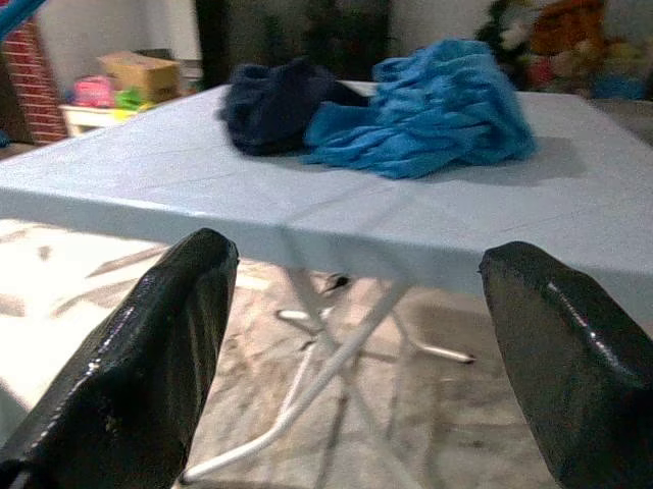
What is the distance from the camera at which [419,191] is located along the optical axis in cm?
38.4

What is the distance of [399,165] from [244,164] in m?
0.165

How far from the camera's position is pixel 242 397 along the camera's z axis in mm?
1024

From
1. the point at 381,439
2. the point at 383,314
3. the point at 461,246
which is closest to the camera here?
the point at 461,246

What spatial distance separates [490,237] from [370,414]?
0.536 meters

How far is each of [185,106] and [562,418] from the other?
29.64 inches

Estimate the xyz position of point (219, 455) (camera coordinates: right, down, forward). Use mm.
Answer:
(-231, 471, 893)

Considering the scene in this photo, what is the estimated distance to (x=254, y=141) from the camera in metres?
0.452

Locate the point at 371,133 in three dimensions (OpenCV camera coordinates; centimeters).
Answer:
(4.6, -10.7, 42.0)

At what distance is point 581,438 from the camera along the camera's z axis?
64 mm

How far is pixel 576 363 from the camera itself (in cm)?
6.4

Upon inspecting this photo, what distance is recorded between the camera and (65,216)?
0.387 m

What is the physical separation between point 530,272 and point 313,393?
65.4 cm

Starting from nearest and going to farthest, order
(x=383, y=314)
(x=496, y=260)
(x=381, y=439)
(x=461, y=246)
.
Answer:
(x=496, y=260), (x=461, y=246), (x=383, y=314), (x=381, y=439)

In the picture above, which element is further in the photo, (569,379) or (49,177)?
(49,177)

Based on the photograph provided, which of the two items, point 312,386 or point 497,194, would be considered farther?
point 312,386

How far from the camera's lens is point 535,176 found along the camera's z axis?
42.2 centimetres

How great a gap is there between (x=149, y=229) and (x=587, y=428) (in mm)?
355

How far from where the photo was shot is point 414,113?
405 mm

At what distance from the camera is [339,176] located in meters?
0.412

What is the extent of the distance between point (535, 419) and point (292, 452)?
36.71 inches

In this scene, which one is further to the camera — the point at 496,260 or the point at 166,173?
the point at 166,173

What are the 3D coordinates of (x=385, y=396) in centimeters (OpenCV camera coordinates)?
(14.7, 39.4, 102.7)
